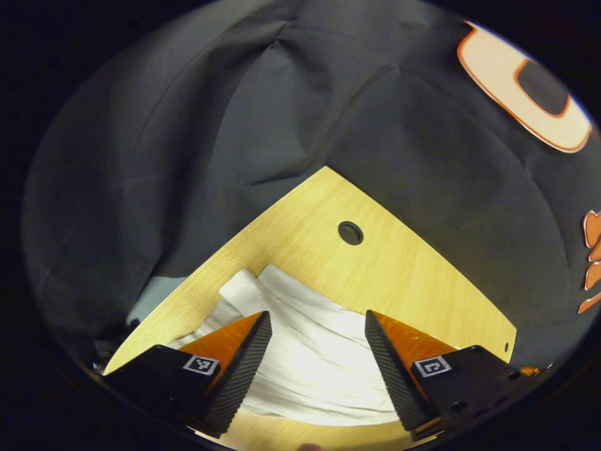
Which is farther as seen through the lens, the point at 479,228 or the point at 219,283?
the point at 479,228

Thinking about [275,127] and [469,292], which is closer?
[275,127]

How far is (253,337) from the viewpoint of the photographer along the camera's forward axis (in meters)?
0.10

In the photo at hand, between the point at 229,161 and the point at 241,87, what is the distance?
176 mm

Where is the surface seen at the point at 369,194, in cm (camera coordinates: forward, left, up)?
(48.7, -17.9, 9.3)

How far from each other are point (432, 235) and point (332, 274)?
0.32m

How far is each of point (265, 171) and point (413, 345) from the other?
407mm

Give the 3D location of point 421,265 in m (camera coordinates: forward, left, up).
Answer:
(0.396, -0.282, -0.109)

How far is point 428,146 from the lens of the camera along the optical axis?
30.2 centimetres

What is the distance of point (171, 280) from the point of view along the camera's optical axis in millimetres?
743

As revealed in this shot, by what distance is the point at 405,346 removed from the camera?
7.5 cm

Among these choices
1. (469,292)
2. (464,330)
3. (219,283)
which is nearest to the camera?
(219,283)

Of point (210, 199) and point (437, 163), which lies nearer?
point (437, 163)

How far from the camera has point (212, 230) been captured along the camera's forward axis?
20.74 inches

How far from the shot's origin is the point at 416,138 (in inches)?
12.16

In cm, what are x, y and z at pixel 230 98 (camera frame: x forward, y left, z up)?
(28.1, 13.8, 26.6)

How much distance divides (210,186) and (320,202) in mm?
254

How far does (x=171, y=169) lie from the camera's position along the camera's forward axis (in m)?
0.37

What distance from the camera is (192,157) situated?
373 mm

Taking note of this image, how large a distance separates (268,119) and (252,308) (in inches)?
14.12

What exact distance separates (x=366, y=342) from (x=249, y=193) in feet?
1.32

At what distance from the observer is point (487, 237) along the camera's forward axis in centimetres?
30.4

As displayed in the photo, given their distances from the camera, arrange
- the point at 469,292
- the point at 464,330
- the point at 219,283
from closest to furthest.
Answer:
the point at 219,283
the point at 464,330
the point at 469,292
